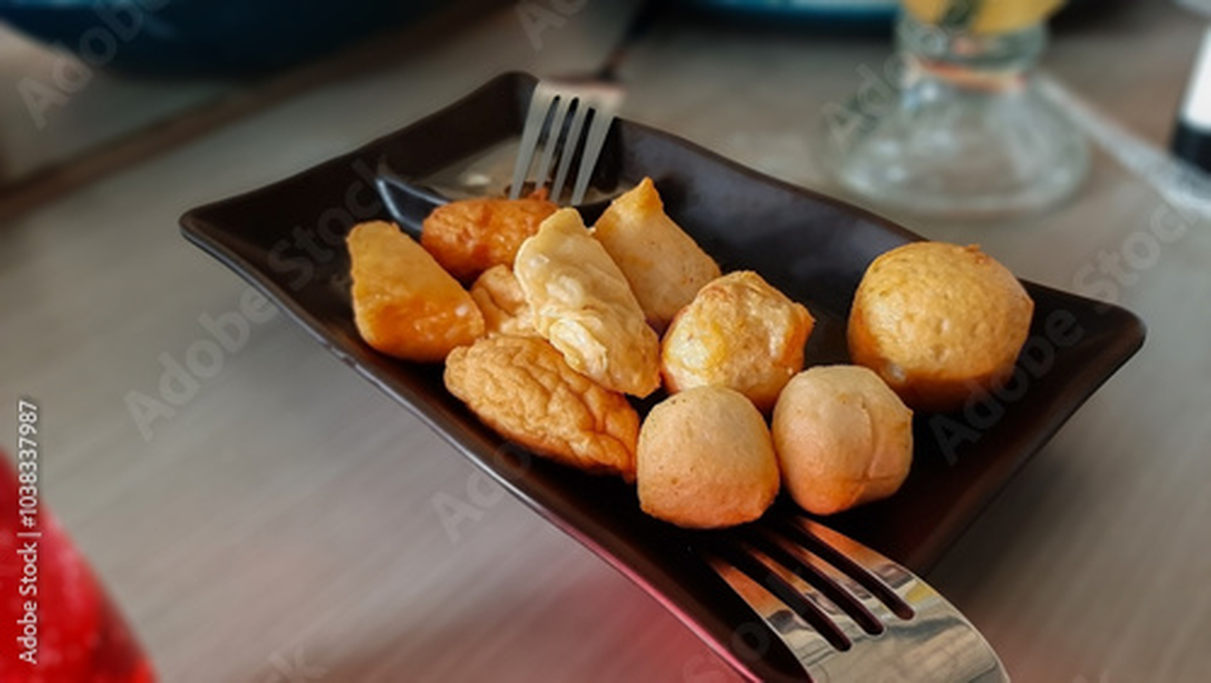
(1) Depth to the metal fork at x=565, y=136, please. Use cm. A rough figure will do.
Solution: approx. 47cm
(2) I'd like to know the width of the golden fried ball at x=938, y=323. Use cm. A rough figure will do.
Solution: approx. 4cm
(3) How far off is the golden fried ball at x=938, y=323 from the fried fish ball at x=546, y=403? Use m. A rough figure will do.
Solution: approx. 0.09m
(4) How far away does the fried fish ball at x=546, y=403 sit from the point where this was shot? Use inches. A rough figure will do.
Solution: approx. 15in
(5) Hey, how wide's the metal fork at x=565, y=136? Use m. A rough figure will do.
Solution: approx. 0.02m
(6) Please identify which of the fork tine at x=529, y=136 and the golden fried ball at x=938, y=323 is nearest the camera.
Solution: the golden fried ball
